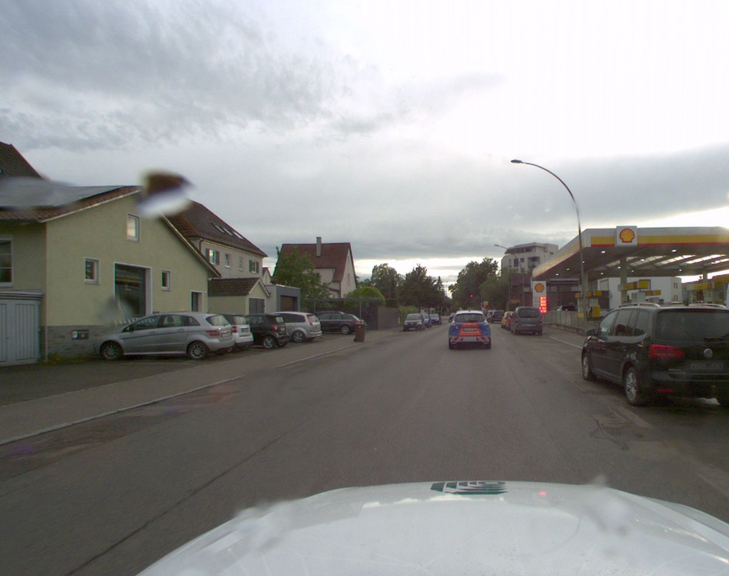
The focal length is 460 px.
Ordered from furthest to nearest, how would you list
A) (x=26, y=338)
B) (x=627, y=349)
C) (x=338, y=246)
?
(x=338, y=246) > (x=26, y=338) > (x=627, y=349)

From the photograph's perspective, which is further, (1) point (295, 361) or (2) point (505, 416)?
(1) point (295, 361)

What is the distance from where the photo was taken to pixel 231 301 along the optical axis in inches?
1167

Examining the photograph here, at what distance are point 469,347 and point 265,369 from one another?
27.2 feet

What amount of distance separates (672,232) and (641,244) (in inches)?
86.1

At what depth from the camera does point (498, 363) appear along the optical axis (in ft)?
40.6

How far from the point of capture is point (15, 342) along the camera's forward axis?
1589cm

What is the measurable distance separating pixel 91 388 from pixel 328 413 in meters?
6.63

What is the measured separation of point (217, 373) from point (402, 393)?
22.9ft

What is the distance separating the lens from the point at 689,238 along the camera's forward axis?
23332 mm

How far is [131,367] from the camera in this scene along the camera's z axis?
600 inches

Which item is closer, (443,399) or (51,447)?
(51,447)

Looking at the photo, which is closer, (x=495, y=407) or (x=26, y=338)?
(x=495, y=407)

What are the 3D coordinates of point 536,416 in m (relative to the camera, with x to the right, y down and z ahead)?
(2.47, 1.82, 6.09)

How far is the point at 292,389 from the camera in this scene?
10.5 metres

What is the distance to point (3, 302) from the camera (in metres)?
15.6

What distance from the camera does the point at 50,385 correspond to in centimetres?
1209

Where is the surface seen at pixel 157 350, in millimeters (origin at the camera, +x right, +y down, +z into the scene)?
(-6526, 2084, 16842)

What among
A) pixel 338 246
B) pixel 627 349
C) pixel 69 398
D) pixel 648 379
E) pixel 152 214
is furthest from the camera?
pixel 338 246

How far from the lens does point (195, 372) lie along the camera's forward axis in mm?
13808

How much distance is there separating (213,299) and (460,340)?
17.8 meters

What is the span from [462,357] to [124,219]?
14227 mm

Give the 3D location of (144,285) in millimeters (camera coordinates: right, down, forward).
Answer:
(-8736, -43, 21427)
